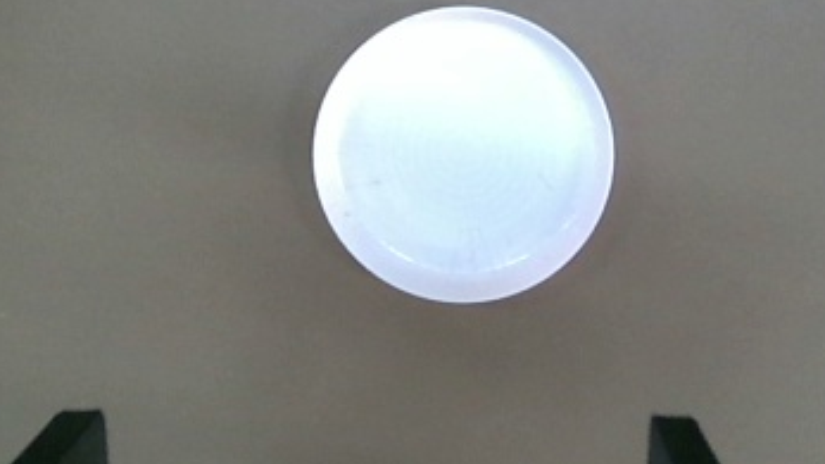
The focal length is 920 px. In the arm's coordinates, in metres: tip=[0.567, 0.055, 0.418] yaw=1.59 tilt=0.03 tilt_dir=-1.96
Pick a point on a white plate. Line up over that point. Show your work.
White plate: at (460, 153)
Where the gripper would land: (440, 129)
Error right in the image ≈ 0.012 m
Error up in the image ≈ -0.015 m
Image right, in the arm's axes = (cos(yaw), sin(yaw)) = (cos(1.59), sin(1.59)) = (-0.019, 1.000)
Image up, in the arm's axes = (-sin(yaw), cos(yaw)) = (-1.000, -0.019)
Move = error right × image right + error up × image up = 0.012 × (-0.019, 1.000) + (-0.015) × (-1.000, -0.019) = (0.015, 0.012) m
New position = tip + move = (0.567, 0.055) + (0.015, 0.012) = (0.582, 0.067) m
Distance to move = √(0.015² + 0.012²) = 0.019 m
Lined up already (within 0.02 m)? 0.019 < 0.02, so yes
